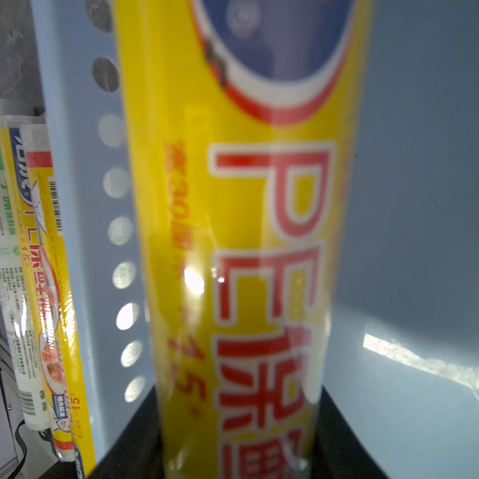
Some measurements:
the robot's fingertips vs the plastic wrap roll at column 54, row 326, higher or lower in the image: lower
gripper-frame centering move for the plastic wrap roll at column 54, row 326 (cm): left: 13.8; down: 5.9
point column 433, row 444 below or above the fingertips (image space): below
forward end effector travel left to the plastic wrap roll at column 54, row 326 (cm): 8.8
